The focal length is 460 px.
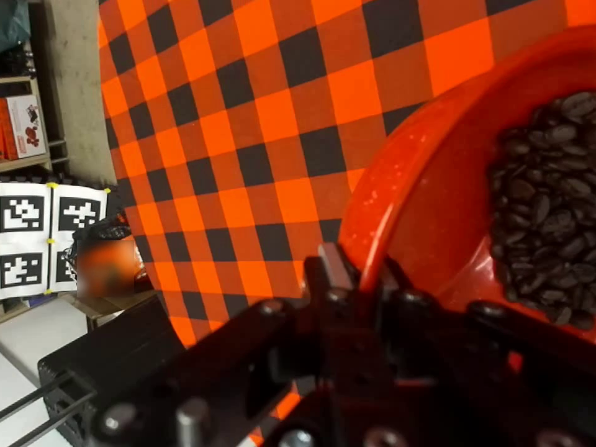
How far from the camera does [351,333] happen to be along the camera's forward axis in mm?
105

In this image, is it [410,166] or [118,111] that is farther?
[118,111]

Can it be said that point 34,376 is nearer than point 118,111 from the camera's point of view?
No

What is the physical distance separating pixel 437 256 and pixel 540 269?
4.4 cm

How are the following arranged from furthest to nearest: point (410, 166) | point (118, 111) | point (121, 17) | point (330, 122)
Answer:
point (118, 111) → point (121, 17) → point (330, 122) → point (410, 166)

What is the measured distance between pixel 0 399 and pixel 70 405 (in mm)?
642

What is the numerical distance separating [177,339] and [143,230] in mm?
989

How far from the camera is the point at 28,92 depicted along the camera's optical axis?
1.977 meters

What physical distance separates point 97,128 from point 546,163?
1.984 m

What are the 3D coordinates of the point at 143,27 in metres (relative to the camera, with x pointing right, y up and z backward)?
(-0.170, 0.215, -0.487)

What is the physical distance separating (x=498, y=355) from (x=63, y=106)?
2.295 metres

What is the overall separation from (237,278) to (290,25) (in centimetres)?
28.4

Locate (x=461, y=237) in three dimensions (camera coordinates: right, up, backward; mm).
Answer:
(80, -7, -231)

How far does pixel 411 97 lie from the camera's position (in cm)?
34.2

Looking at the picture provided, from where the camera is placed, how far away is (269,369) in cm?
12.0

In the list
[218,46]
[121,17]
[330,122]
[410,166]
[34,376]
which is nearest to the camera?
[410,166]

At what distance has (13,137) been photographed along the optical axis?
1.938 meters

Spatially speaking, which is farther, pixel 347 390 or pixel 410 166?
pixel 410 166

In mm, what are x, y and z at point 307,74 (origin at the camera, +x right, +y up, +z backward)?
(8, 126, -385)

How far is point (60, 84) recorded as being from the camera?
1.985m

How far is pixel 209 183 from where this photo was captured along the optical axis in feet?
1.662

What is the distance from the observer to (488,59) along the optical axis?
30.6 centimetres

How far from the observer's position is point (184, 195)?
542 mm
